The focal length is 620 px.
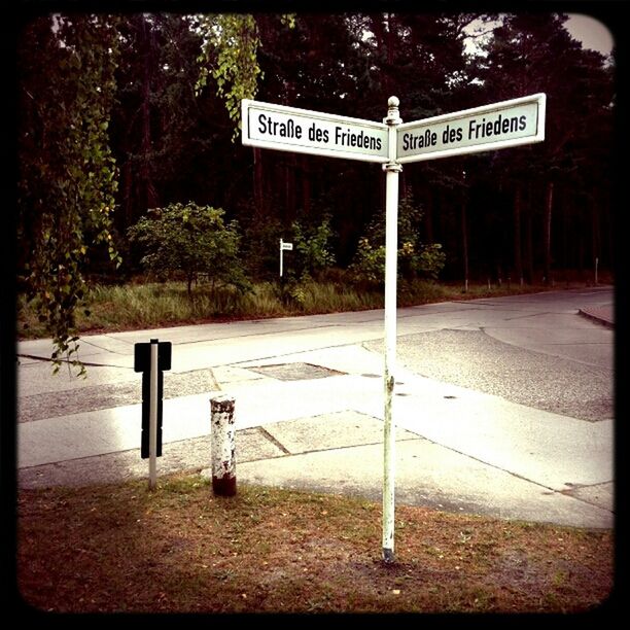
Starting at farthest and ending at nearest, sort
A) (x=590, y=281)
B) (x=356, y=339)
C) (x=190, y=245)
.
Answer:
(x=590, y=281) > (x=190, y=245) > (x=356, y=339)

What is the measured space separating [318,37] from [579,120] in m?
15.2

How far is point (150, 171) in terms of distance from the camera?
2880 centimetres

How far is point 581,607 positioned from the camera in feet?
10.9

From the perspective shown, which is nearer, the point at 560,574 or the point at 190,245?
the point at 560,574

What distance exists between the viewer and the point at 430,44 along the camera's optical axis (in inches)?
1184

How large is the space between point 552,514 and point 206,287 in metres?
14.9

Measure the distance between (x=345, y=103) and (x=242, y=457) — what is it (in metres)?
25.6

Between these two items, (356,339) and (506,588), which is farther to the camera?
(356,339)

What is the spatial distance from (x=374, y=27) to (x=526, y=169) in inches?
431

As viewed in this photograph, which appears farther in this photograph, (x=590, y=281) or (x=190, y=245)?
(x=590, y=281)

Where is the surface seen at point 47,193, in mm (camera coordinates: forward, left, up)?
(3314, 1425, 650)

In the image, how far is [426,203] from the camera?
130 feet

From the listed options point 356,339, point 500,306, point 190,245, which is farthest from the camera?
point 500,306

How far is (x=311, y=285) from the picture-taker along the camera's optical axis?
2027 centimetres

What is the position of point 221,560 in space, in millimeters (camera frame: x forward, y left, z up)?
(3789, 568, -1497)

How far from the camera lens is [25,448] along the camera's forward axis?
20.4ft

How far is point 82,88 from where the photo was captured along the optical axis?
3355 mm

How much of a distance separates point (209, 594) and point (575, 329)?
13.7 m

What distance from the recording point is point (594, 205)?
4916 cm

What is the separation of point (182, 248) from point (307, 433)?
11638 mm

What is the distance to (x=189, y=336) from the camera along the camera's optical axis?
1406cm

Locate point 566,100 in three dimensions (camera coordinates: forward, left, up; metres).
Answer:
(30.41, -12.31, 10.50)
